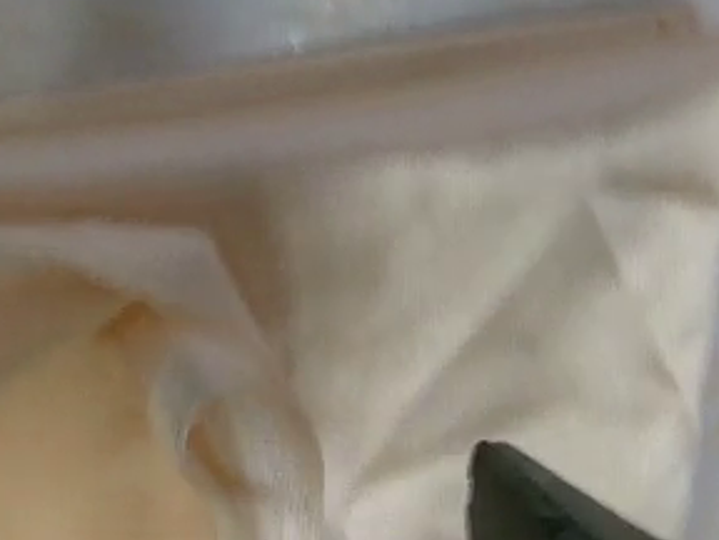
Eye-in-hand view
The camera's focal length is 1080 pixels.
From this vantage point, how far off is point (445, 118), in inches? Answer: 6.7 inches
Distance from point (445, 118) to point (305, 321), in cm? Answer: 3.8 centimetres
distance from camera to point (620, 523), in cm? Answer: 11.6 centimetres
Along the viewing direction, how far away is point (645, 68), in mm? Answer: 180 millimetres
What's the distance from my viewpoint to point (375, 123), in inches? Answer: 6.6 inches
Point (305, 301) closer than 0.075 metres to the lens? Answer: no
